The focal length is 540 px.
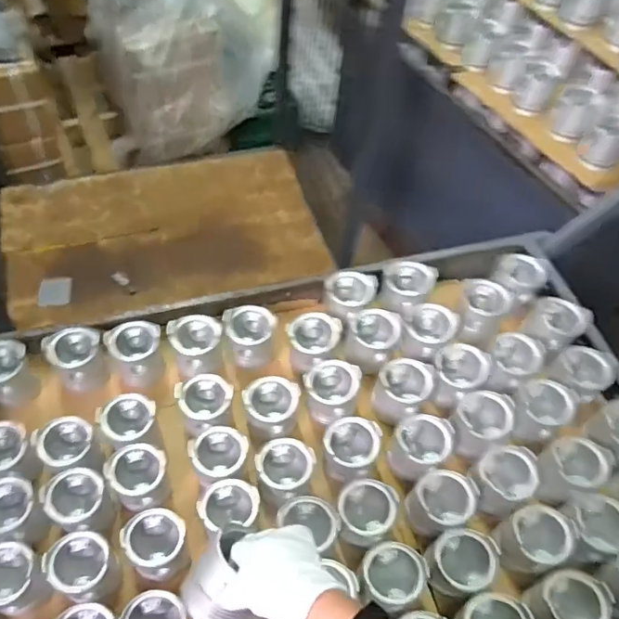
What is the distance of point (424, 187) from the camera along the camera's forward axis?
1.53m

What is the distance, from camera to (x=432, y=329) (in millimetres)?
982

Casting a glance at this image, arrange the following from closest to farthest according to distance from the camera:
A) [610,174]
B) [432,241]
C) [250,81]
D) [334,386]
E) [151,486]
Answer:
[151,486] → [334,386] → [610,174] → [432,241] → [250,81]

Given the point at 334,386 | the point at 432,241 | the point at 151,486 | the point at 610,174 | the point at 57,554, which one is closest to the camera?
the point at 57,554

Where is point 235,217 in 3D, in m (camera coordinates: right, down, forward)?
(-0.265, -0.293, 1.934)

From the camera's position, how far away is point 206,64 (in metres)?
2.03

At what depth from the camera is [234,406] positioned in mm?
884

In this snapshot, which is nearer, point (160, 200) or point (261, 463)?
point (261, 463)

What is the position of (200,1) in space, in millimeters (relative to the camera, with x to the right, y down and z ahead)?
(-370, -969, 1980)

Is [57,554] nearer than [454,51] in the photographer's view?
Yes

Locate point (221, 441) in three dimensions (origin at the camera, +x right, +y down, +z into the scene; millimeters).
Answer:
(-140, 208, 804)

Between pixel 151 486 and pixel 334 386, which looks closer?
pixel 151 486

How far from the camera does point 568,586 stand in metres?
0.70

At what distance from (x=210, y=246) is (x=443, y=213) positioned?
0.74 m

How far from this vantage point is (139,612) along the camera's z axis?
2.054 ft

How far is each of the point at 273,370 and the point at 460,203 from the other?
77.8 centimetres

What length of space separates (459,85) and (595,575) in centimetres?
122.2

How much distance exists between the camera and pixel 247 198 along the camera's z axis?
1970 millimetres

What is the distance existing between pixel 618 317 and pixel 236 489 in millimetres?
1414

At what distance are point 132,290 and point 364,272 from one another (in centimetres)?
86.8

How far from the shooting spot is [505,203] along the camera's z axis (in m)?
1.40

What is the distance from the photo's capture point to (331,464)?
779mm

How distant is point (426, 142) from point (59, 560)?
1.26 metres
